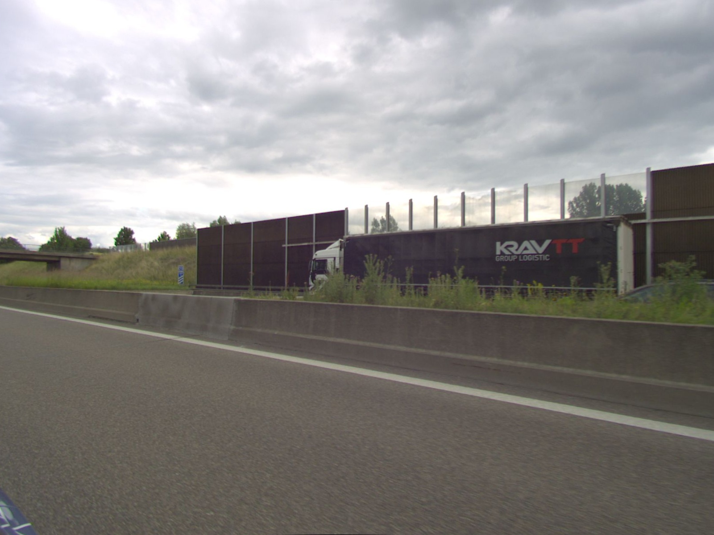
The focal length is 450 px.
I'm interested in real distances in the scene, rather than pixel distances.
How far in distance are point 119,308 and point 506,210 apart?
2219 centimetres

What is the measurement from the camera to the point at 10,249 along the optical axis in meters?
76.5

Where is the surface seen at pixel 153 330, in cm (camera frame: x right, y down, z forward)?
(-555, 167, 1194)

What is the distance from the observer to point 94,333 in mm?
11176

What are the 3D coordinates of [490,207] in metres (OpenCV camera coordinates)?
(8.24, -3.65, 27.91)

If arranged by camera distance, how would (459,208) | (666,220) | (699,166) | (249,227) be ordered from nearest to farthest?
(666,220)
(699,166)
(459,208)
(249,227)

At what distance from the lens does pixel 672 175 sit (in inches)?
874

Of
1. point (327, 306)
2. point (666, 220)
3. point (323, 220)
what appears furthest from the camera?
point (323, 220)

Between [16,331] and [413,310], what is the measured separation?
11180mm

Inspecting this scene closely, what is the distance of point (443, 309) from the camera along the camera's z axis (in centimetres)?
711

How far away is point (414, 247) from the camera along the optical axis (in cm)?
2228

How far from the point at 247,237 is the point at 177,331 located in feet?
109

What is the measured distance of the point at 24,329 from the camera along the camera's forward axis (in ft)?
40.0

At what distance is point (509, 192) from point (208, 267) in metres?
32.5

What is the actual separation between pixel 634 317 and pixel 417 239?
16288mm

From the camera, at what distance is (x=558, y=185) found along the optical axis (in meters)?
25.5

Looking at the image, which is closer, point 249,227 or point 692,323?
point 692,323

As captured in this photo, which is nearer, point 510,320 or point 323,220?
point 510,320

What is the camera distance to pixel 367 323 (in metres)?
7.45

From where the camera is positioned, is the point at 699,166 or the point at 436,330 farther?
the point at 699,166

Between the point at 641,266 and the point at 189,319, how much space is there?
50.6ft

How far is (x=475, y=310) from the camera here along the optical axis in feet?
23.9

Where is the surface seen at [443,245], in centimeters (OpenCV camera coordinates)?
(413, -102, 2143)
